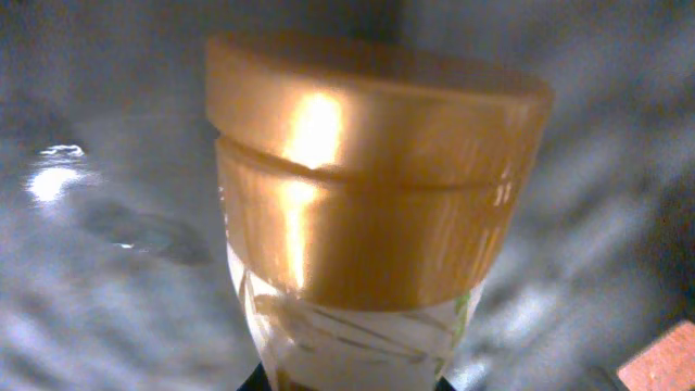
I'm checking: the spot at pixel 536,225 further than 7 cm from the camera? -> Yep.
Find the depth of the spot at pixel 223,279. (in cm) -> The spot at pixel 223,279 sits about 12.2 cm away.
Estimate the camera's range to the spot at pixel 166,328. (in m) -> Its depth is about 0.131 m.
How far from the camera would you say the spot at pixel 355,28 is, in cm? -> Maybe 8.9 cm.
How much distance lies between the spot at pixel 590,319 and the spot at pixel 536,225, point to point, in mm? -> They're about 67 mm apart.
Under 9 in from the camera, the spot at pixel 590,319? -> Yep.
